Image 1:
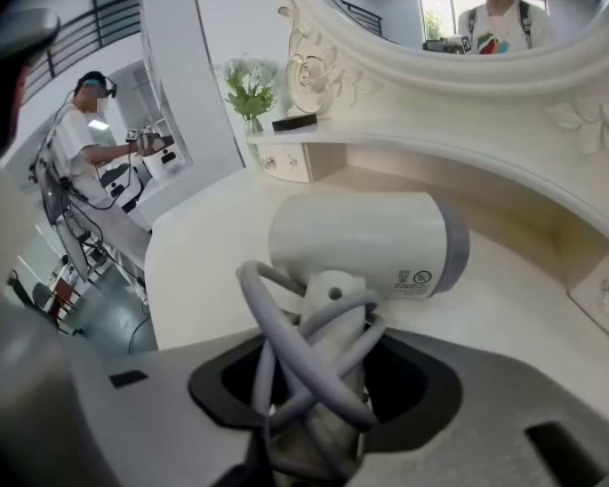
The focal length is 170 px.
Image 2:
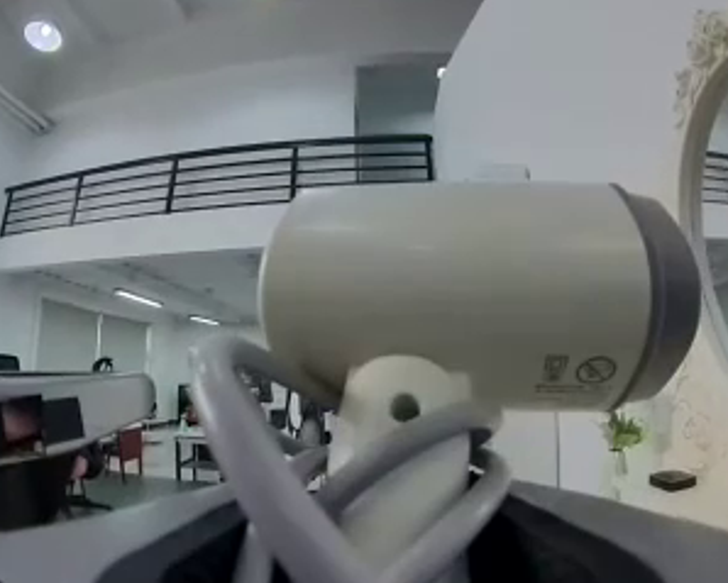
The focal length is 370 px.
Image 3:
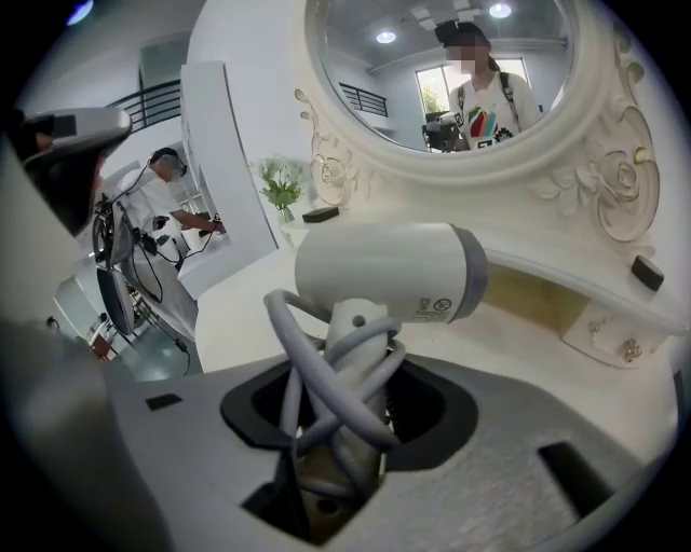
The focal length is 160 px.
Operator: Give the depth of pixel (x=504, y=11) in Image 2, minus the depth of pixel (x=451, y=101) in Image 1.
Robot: 126.0 centimetres.
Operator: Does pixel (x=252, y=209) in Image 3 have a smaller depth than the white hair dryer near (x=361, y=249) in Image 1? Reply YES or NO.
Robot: NO.
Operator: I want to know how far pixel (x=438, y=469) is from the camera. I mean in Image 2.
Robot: 8.1 centimetres.
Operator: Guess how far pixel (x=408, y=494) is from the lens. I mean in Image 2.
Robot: 7.8 centimetres.
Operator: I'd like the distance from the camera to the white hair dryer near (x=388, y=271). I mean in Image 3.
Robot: 9.2 centimetres.
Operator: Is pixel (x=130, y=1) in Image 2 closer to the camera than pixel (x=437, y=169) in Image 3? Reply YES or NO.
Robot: NO.
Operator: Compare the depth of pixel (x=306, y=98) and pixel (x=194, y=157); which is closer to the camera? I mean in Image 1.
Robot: Pixel (x=306, y=98).
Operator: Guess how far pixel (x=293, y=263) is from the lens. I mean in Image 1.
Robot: 10.1 centimetres.
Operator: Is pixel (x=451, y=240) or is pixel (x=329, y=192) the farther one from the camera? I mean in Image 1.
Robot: Pixel (x=329, y=192).
